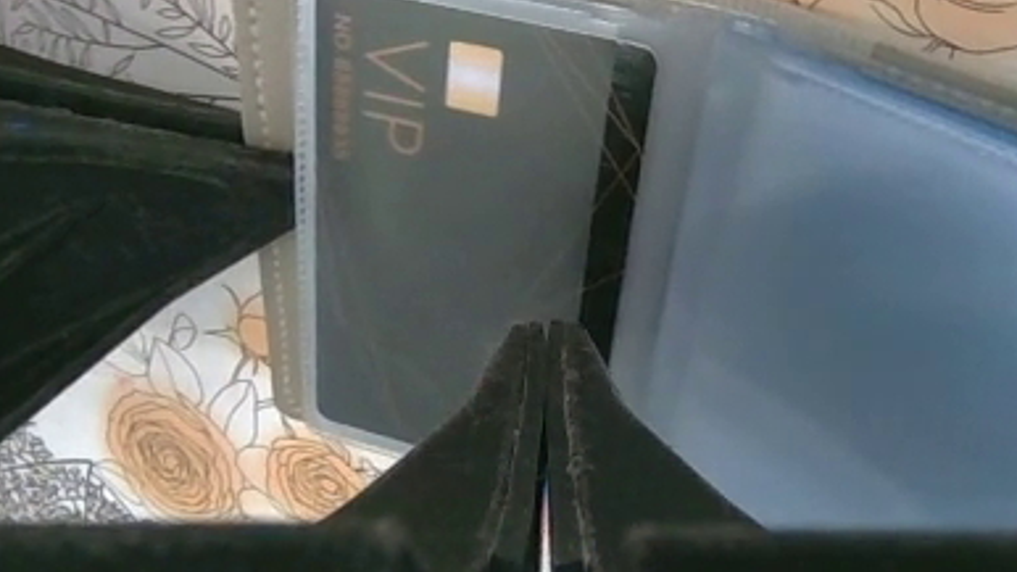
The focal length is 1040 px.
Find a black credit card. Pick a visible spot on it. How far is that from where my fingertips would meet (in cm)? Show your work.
Where the fingertips would meet: at (547, 351), depth ≈ 14.9 cm
Black credit card: at (478, 135), depth ≈ 16.1 cm
Ahead = object depth - fingertip depth = 16.1 - 14.9 = 1.2 cm
Right of the fingertips ≈ -1.1 cm
Down from the fingertips ≈ -3.2 cm
Total distance = sqrt(ahead^2 + right^2 + down^2) = sqrt(1.2^2 + (-1.1)^2 + (-3.2)^2) = 3.6 cm
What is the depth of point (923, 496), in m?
0.138
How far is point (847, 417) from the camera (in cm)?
14.3
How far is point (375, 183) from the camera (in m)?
0.169
